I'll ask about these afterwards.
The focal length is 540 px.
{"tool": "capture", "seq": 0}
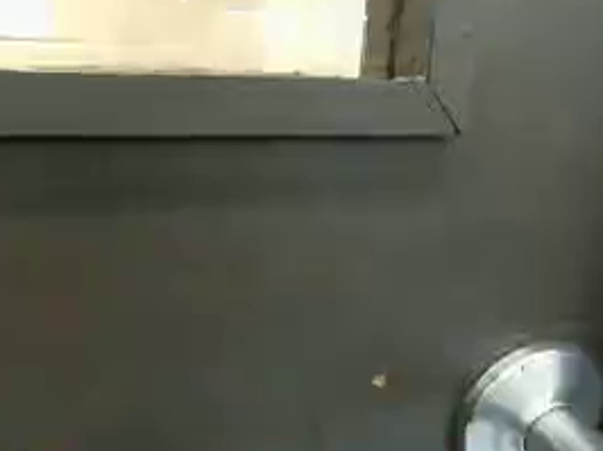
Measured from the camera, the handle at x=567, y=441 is 26 cm away.
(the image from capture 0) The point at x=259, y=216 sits 23 cm from the camera.
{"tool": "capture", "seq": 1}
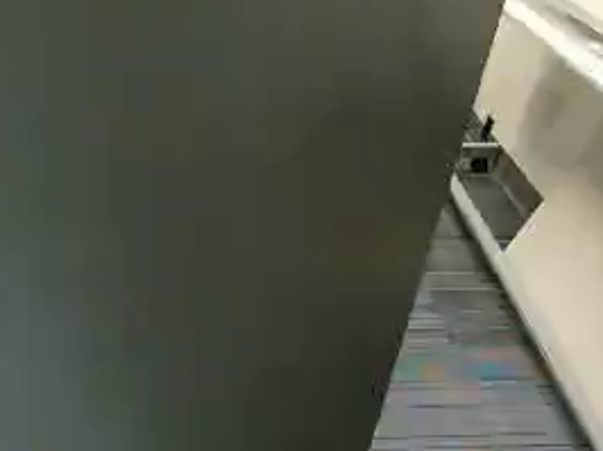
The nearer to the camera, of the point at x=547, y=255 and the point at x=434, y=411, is the point at x=434, y=411.
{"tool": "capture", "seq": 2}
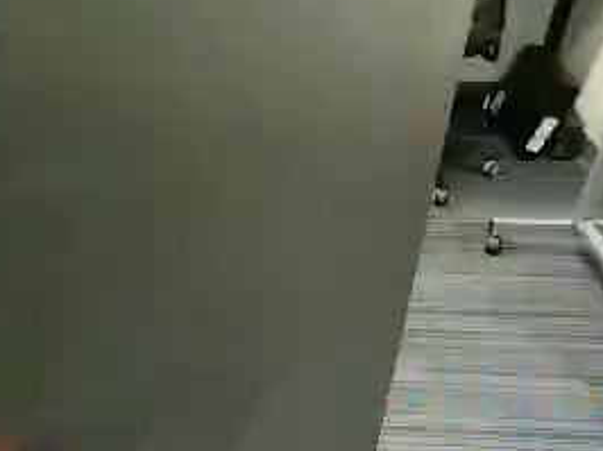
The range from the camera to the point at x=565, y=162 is 256 cm.
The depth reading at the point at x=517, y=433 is 125 cm.
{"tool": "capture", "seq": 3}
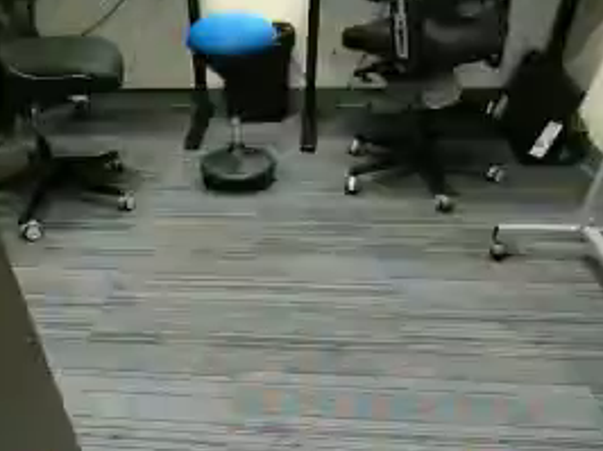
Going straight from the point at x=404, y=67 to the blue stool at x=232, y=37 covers 60 cm.
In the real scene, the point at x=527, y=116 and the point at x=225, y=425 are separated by 208 cm, point to point.
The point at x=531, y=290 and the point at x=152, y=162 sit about 169 cm from each other.
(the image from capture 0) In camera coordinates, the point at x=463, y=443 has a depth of 28 cm.
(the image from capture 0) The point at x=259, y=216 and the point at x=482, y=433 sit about 16 cm from each other.
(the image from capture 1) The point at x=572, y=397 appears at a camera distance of 125 cm.
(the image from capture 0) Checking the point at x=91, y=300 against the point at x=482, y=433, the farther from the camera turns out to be the point at x=482, y=433.
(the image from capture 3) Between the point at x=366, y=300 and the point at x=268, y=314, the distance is 31 cm.
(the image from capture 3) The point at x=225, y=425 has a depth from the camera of 123 cm.
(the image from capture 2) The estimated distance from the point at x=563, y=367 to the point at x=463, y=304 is 33 cm.
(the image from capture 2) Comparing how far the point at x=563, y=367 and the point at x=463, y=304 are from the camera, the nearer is the point at x=563, y=367.
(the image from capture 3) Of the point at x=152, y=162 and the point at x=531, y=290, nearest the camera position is the point at x=531, y=290.
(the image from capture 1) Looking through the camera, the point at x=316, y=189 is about 55 cm away.
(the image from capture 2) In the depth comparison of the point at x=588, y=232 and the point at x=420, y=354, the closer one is the point at x=420, y=354.
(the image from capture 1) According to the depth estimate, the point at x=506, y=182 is 219 cm from the camera.
